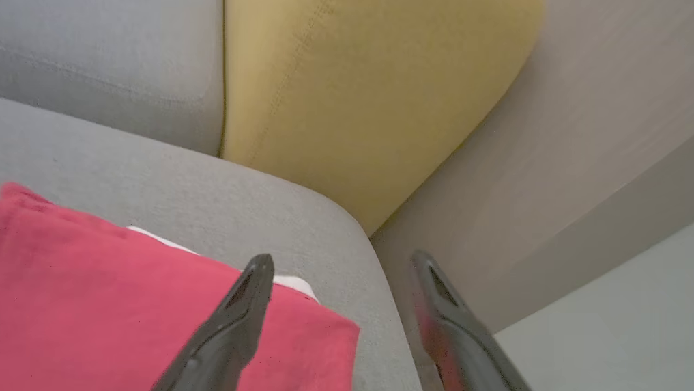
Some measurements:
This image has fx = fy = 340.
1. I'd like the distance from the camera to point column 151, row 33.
0.491 meters
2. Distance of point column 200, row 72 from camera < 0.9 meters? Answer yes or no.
Yes
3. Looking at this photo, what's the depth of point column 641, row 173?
0.357 meters
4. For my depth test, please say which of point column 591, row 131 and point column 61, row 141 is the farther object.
Point column 591, row 131
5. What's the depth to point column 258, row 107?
0.456 meters
